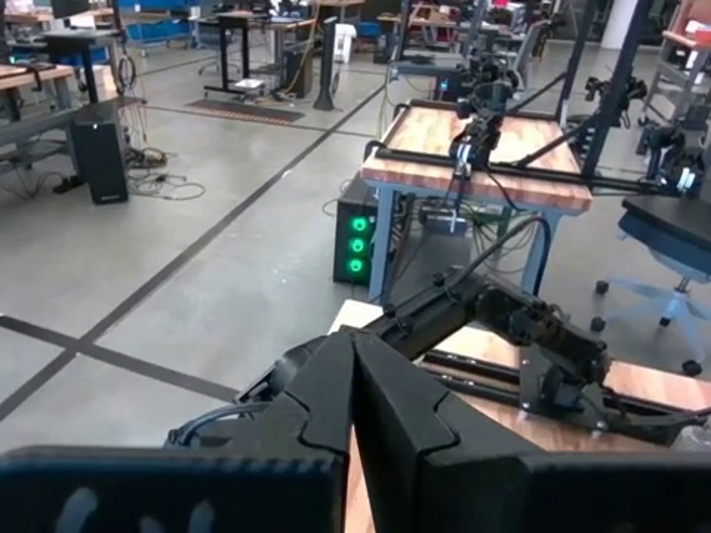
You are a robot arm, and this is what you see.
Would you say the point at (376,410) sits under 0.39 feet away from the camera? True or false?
True.
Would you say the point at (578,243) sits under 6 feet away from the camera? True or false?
False.
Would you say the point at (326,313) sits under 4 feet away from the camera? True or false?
False.
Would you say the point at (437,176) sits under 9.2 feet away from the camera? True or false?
True.
